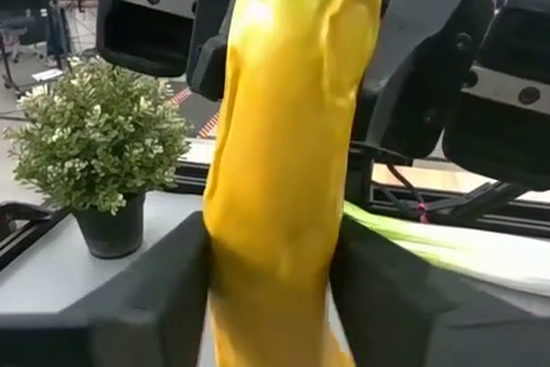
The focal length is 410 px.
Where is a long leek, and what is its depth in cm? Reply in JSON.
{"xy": [532, 266], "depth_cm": 40.1}
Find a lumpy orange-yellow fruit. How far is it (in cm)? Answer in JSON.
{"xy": [305, 22], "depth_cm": 7.5}
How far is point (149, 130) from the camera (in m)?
0.400
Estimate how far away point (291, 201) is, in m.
0.082
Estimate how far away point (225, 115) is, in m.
0.085
